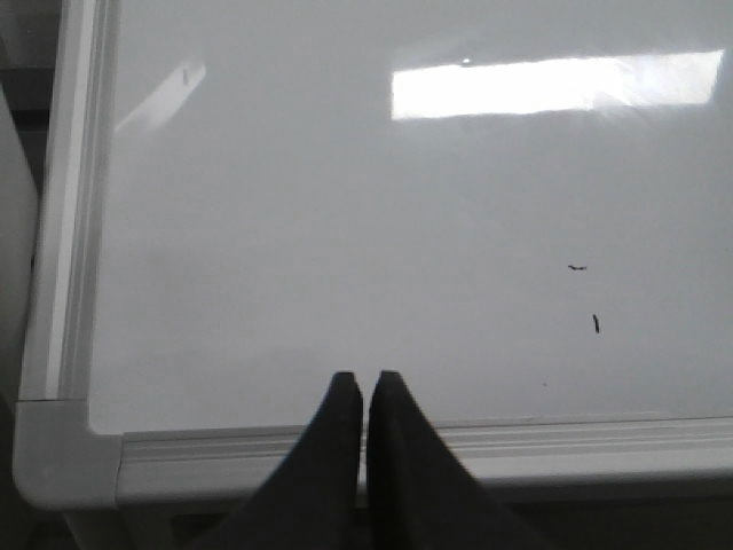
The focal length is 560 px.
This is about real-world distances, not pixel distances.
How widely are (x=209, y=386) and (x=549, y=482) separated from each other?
0.109m

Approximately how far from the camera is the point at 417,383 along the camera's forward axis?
18.4cm

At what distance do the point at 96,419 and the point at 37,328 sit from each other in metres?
0.037

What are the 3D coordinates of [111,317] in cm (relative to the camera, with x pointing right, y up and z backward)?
(-8.6, -2.2, -19.1)

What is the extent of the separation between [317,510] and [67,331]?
0.152m

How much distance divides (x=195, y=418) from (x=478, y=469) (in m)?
0.088

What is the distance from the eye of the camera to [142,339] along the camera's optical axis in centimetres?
18.9

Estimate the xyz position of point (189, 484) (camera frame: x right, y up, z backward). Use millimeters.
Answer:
(-54, -71, -173)

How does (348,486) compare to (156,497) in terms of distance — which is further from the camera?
(156,497)

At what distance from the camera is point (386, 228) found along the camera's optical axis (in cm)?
21.3

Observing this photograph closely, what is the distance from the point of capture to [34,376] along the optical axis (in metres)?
0.184

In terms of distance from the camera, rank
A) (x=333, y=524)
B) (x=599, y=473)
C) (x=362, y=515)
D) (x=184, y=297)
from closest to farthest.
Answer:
(x=333, y=524) < (x=362, y=515) < (x=599, y=473) < (x=184, y=297)

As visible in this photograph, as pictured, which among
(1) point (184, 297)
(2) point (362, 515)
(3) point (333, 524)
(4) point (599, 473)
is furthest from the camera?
(1) point (184, 297)

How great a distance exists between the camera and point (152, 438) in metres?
0.177

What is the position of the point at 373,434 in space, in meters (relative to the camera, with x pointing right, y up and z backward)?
(0.001, -0.031, -0.096)

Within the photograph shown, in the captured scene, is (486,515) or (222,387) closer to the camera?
(486,515)

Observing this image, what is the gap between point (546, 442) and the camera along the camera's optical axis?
0.174 m

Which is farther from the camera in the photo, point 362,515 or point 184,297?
point 184,297

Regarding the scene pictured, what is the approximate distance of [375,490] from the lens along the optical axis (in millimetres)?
95

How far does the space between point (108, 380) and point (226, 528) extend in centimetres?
13.9

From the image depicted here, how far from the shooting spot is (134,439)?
6.97 inches

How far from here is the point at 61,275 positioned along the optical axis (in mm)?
190

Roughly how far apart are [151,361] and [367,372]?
0.232ft
